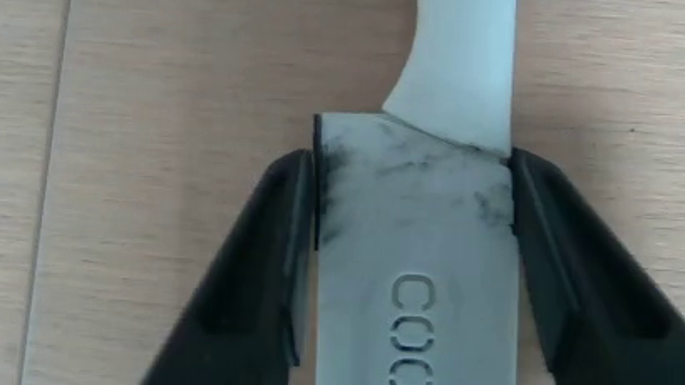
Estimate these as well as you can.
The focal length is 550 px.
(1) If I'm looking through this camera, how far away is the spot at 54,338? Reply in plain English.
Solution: The distance between the camera and the spot at 54,338 comes out to 14.4 cm.
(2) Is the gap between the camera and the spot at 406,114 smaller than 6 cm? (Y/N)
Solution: N.
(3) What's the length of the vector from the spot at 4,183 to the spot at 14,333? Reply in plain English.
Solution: As the crow flies, the spot at 4,183 to the spot at 14,333 is 4.0 cm.
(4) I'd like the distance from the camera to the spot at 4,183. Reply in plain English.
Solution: In camera coordinates, the spot at 4,183 has a depth of 15.0 cm.
